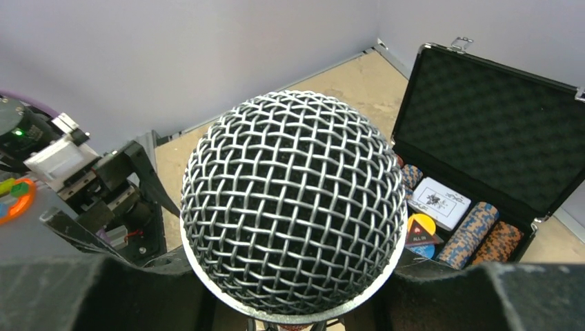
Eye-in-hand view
Q1. What is the depth value of point x=273, y=269? Reply in plain English.
A1. Roughly 2.8 in from the viewpoint.

Q2. What is the depth value of point x=242, y=25? Reply in plain English.
A2. Roughly 29.5 in from the viewpoint.

Q3. What is the depth value of point x=421, y=272? Reply in plain English.
A3. Roughly 2.8 in from the viewpoint.

Q4. What is the depth value of point x=22, y=70? Reply in plain English.
A4. Roughly 25.3 in from the viewpoint.

Q5. What is the depth value of point x=486, y=29? Reply in plain English.
A5. Roughly 21.1 in from the viewpoint.

Q6. What is the depth value of point x=296, y=226? Reply in plain English.
A6. Roughly 2.7 in from the viewpoint.

Q7. Estimate the distance from the camera to point x=325, y=159. Reply in plain English.
A7. 2.8 in, roughly.

